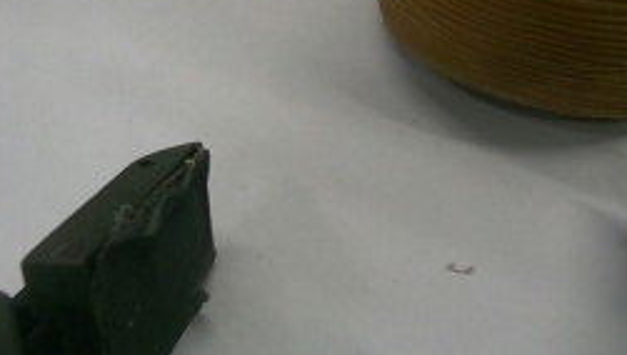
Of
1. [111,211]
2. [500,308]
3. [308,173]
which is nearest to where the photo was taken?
[111,211]

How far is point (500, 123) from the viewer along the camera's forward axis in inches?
4.57

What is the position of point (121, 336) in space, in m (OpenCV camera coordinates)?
(-0.022, 0.018, 0.067)

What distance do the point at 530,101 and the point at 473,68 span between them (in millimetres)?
13

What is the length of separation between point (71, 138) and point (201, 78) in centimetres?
3.1

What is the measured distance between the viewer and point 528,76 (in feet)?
0.327

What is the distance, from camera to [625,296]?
9.2 centimetres

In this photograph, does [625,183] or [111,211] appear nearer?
[111,211]

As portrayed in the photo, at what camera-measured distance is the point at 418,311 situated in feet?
0.313

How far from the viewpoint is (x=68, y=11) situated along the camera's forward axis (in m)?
0.153

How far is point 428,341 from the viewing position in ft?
0.303

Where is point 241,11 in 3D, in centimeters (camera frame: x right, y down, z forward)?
(-1.9, -4.5, 14.6)

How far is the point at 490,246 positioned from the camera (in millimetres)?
100

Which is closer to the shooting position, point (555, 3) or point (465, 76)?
point (555, 3)

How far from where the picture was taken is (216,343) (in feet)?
0.319

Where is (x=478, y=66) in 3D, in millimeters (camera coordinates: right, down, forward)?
(33, -22, 104)

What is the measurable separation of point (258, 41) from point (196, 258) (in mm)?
71

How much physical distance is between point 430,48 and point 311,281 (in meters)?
0.053

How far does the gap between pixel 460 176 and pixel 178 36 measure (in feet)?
0.267

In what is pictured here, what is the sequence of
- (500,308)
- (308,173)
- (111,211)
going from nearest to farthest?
(111,211), (500,308), (308,173)

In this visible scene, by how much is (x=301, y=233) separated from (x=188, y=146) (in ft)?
0.098

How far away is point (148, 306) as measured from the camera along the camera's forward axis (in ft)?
0.238

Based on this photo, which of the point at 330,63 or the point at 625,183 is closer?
the point at 625,183
